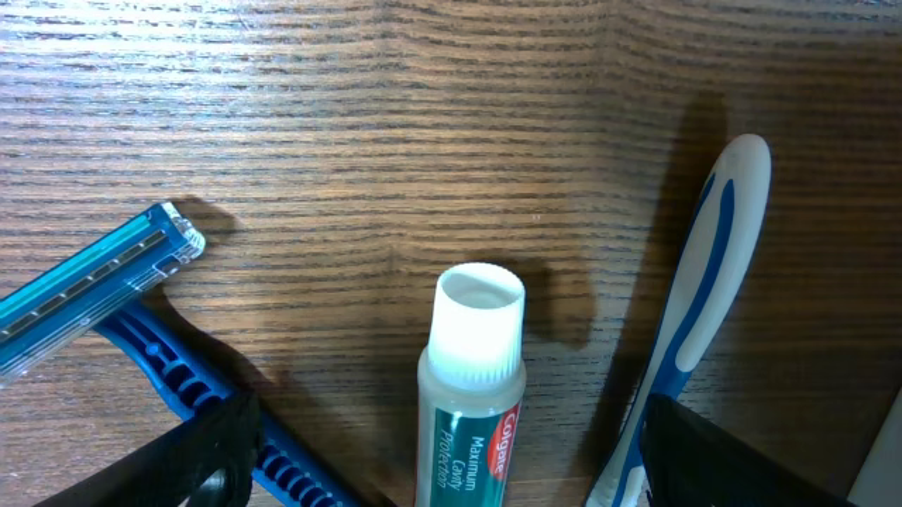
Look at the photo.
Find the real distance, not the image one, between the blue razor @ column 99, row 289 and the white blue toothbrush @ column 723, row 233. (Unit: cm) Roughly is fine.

11 cm

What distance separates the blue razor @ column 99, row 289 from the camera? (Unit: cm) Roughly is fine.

7 cm

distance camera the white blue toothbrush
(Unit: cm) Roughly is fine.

8 cm

